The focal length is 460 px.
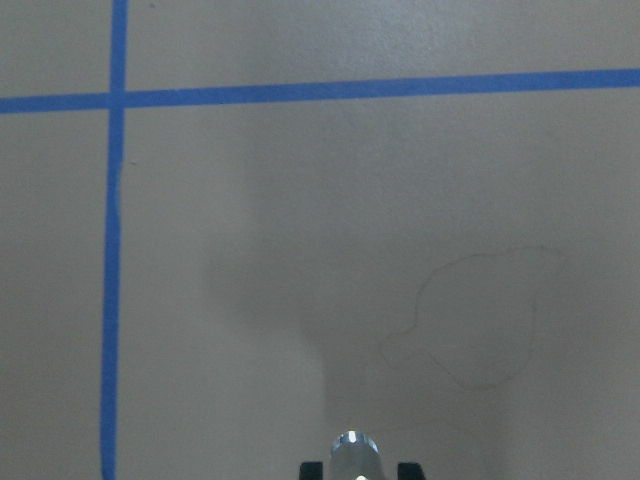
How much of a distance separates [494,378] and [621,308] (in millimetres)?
75

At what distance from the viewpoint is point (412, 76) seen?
0.846ft

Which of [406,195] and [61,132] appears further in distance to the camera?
[61,132]

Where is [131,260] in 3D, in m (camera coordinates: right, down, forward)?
(-0.109, 0.013, 0.268)

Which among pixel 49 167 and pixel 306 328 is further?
pixel 49 167

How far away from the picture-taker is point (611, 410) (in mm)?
236

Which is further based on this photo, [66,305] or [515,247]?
[66,305]

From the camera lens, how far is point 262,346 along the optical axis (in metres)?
0.257

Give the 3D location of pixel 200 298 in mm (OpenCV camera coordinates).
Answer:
(-68, 34, 262)

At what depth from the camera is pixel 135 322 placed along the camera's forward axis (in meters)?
0.265

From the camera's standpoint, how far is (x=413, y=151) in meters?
0.255

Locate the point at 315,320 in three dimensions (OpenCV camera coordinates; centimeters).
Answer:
(-0.3, 4.5, 25.5)

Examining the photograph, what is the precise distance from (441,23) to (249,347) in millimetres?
211

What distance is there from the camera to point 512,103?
251 millimetres

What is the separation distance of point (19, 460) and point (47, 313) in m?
0.087

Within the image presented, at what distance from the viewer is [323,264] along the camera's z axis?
0.842 feet

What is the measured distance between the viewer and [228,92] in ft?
0.880

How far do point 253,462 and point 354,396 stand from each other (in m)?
0.067

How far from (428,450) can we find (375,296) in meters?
0.085

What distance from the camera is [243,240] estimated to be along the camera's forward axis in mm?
262

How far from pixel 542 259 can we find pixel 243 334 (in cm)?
16.7
